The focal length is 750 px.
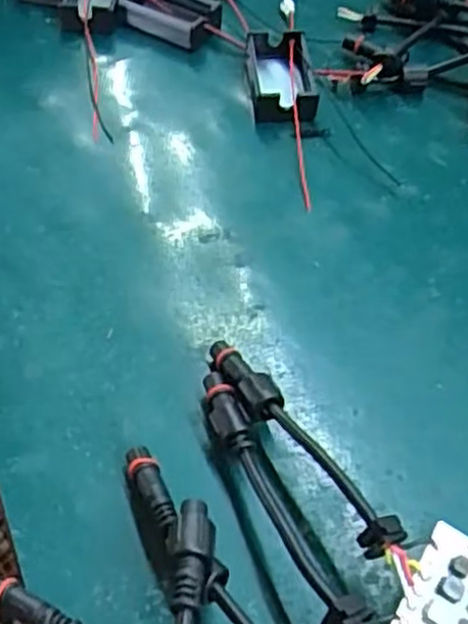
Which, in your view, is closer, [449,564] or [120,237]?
[449,564]

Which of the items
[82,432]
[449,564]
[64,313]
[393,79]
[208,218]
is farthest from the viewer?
[393,79]

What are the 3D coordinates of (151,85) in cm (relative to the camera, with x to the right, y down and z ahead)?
(-4.2, -11.7, 38.1)

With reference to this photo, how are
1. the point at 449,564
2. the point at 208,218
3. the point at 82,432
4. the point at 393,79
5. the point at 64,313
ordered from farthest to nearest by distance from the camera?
1. the point at 393,79
2. the point at 208,218
3. the point at 64,313
4. the point at 82,432
5. the point at 449,564

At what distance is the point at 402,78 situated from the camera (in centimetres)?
37.7

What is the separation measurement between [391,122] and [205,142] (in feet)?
0.32

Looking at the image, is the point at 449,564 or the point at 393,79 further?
the point at 393,79

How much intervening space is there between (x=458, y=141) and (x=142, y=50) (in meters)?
0.17

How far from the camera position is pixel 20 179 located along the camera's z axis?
0.34m

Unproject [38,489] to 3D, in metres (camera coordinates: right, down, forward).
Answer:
(-0.065, 0.058, 0.248)

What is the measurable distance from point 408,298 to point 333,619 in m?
0.14

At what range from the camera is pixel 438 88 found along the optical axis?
0.39 metres

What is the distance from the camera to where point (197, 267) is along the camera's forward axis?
12.14 inches

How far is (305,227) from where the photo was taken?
324 millimetres

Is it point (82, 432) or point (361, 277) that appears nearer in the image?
point (82, 432)

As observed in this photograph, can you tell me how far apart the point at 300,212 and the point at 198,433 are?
4.51 inches

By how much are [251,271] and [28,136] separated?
0.443 feet

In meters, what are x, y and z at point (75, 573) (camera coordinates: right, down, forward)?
(-0.049, 0.080, 0.233)

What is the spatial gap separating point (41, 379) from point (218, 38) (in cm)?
22.5

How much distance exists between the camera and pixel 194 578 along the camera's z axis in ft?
0.67

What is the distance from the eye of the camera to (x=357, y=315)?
11.70 inches

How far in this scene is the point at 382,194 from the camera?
1.108 ft

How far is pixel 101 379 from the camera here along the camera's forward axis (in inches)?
10.87
